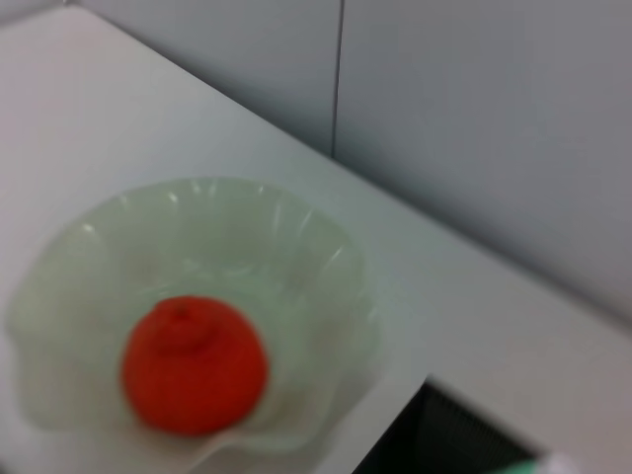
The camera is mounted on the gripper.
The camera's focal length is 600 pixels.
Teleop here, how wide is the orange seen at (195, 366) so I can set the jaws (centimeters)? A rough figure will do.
Approx. 8cm.
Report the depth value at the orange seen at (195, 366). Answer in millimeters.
Approx. 328mm.
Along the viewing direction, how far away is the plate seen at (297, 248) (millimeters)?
Approx. 422mm.
